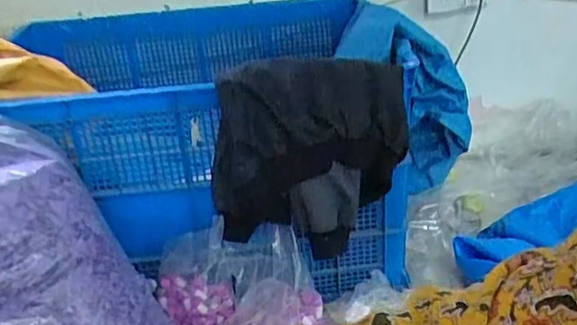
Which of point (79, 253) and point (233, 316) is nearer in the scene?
point (79, 253)

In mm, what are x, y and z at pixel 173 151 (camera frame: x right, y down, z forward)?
(-214, -21, 1094)

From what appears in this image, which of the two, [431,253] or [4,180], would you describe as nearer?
[4,180]

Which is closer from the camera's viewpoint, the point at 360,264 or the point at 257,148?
the point at 257,148

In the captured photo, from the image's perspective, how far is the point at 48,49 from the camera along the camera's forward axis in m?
1.476

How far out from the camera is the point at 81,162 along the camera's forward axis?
1.075 metres

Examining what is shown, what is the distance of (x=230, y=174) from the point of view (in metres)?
1.052

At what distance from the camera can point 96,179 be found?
42.83 inches

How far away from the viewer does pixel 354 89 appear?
105.1 centimetres

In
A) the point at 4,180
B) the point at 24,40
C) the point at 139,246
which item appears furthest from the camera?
the point at 24,40

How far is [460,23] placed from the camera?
1591 mm

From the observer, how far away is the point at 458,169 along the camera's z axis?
167.0 centimetres

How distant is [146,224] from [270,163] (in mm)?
279

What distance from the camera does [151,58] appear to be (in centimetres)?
146.7

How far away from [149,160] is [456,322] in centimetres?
87.6

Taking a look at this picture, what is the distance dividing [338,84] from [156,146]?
1.171 feet

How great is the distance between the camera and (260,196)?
1102mm

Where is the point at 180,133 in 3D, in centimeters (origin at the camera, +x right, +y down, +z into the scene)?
(-19.9, -5.3, 107.8)

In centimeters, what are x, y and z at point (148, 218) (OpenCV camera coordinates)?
(-26.5, 10.7, 111.3)

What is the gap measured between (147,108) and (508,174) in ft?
3.691

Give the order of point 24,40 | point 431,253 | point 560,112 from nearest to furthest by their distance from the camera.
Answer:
point 431,253 < point 24,40 < point 560,112

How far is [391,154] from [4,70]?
717mm

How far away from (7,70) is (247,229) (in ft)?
1.707
